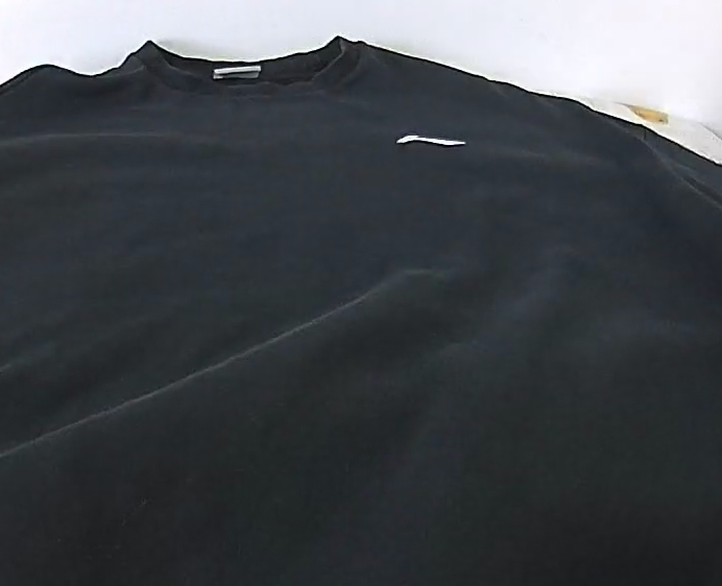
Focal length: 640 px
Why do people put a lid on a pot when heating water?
A lid keeps the heat in, so the water boils sooner.

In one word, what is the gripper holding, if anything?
Nothing

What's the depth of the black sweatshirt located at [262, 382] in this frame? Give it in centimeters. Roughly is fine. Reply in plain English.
That's 23 centimeters.

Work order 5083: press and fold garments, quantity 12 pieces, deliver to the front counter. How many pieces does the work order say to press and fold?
The work order says to press and fold 12 pieces.

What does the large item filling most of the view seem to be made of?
Soft woven or knitted fabric

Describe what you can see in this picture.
A dark top with a round neckline is spread out on a white surface, filling most of the view. It has a small white mark on the chest, a light label inside the collar and a long crease across the front. Part of something pale with a tan patch shows at the right edge.

